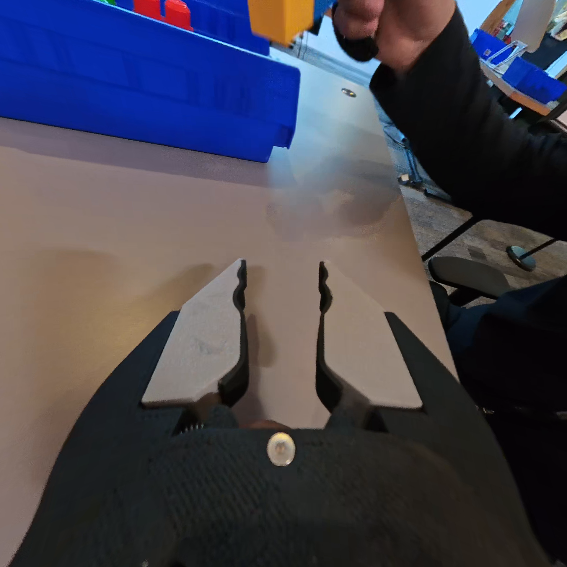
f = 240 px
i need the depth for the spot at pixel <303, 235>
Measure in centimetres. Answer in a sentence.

The spot at pixel <303, 235> appears at a camera distance of 25.2 cm.

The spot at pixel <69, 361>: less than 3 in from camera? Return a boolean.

False

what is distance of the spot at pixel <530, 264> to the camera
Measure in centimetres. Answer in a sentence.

The range from the camera to the spot at pixel <530, 264> is 181.9 cm.

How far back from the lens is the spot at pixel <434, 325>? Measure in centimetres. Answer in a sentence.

Looking through the camera, the spot at pixel <434, 325> is about 24.1 cm away.

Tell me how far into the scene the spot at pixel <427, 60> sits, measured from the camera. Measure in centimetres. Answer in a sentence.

Relative to the camera, the spot at pixel <427, 60> sits at a depth of 25.0 cm.

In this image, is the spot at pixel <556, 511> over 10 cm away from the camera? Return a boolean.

True

